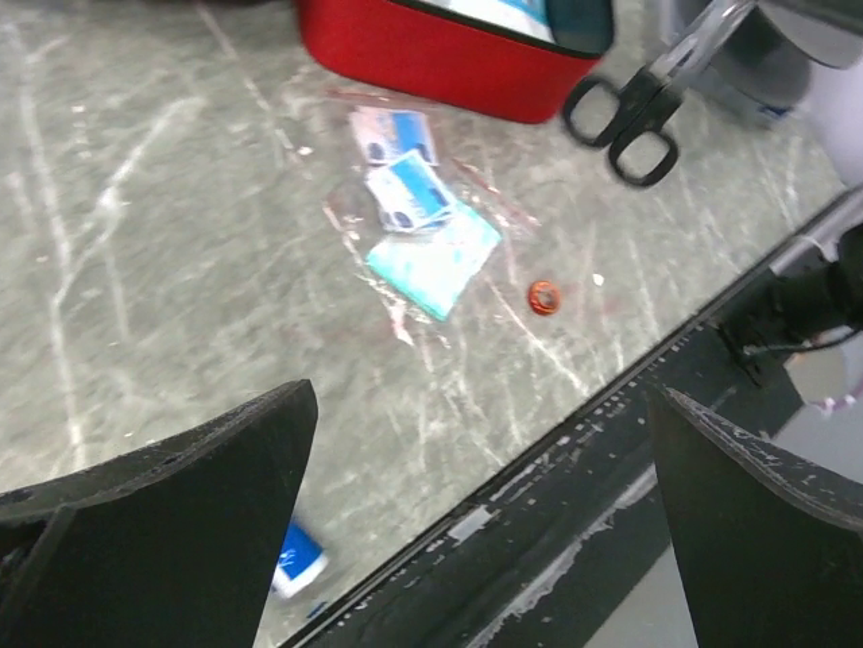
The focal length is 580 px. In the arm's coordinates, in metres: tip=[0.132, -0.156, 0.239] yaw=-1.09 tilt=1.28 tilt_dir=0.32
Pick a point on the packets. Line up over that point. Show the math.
Packets: at (433, 257)
Going straight down, the gripper lands at: (312, 477)
Error right in the picture ≈ 0.062 m
Error up in the picture ≈ 0.153 m
Picture right, in the arm's axes = (cos(yaw), sin(yaw)) = (cos(-1.09), sin(-1.09)) = (0.462, -0.887)
Picture up, in the arm's axes = (-sin(yaw), cos(yaw)) = (0.887, 0.462)
Move = error right * picture right + error up * picture up = 0.062 * (0.462, -0.887) + 0.153 * (0.887, 0.462) = (0.164, 0.016) m
New position = tip + move = (0.132, -0.156) + (0.164, 0.016) = (0.296, -0.140) m
Length of the move = sqrt(0.164^2 + 0.016^2) = 0.165 m
Lined up before moving (within 0.02 m)? 0.165 >= 0.02, so no
